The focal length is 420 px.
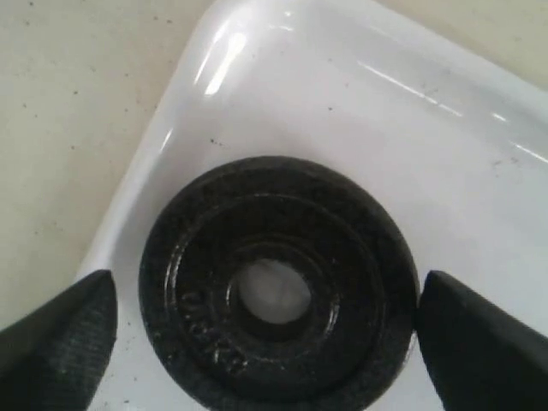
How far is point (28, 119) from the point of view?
155 millimetres

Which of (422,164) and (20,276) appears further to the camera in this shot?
(20,276)

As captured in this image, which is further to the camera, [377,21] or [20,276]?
[20,276]

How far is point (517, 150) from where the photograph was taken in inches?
4.94

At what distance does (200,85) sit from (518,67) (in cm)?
9.6

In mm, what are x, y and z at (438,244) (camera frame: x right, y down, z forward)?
(53, 18, 134)

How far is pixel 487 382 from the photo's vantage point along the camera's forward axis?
8.7 centimetres

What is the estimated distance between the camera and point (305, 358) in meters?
0.120

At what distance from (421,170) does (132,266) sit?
0.105m

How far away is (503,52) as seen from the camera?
122 millimetres

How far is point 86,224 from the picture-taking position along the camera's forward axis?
0.510ft

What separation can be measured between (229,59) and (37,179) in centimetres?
8.5

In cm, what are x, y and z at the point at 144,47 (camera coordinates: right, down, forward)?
(-4.3, -4.7, 14.1)

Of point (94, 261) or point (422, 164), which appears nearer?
point (422, 164)

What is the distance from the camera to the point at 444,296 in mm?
105

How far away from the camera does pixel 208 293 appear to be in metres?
0.122

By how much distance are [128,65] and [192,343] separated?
92mm

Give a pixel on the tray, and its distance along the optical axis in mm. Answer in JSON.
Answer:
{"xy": [342, 111], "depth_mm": 133}
